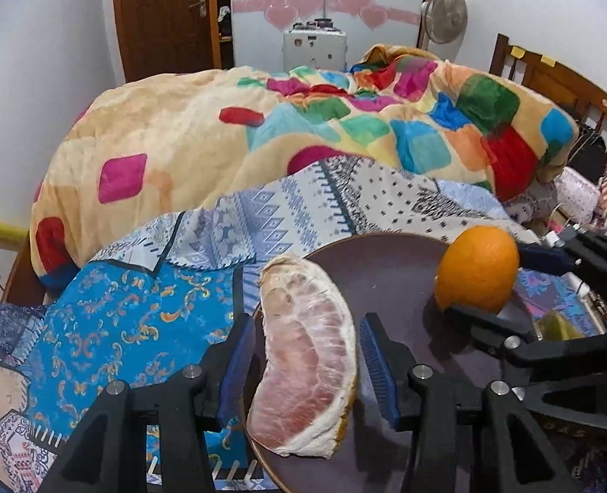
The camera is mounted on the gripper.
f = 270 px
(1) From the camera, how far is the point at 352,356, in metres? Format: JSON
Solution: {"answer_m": 0.126}
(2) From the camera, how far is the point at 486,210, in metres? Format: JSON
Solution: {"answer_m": 0.407}
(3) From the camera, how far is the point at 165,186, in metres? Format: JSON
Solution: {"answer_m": 0.336}
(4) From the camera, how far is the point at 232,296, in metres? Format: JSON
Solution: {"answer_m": 0.178}
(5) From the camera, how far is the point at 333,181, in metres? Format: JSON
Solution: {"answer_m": 0.301}
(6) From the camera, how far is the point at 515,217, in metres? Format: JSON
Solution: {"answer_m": 0.478}
